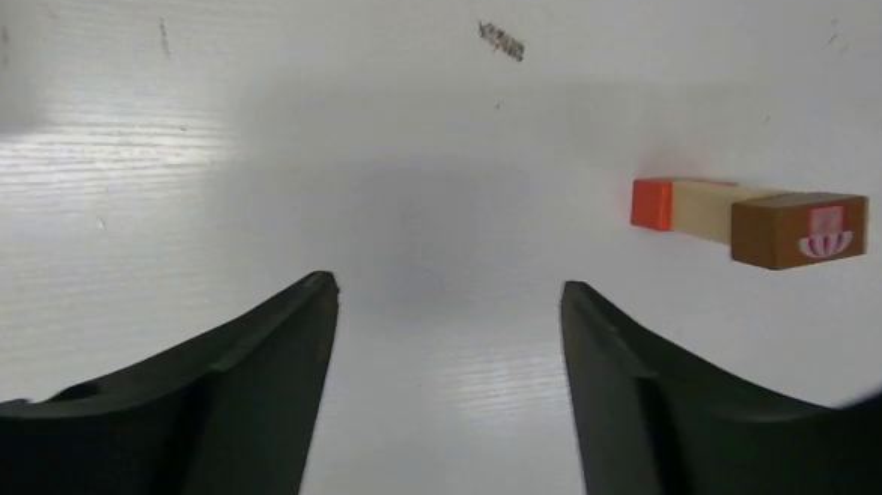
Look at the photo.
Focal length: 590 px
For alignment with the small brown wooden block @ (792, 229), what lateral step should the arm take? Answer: Around 15.5 centimetres to the right.
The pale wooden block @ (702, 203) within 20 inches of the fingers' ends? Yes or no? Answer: Yes.
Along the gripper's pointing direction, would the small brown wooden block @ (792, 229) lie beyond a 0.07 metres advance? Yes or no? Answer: Yes.
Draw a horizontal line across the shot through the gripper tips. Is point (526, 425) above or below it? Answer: Point (526, 425) appears below the gripper tips in the shot.
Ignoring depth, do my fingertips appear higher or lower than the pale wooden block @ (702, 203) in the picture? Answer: The fingertips are lower in the picture.
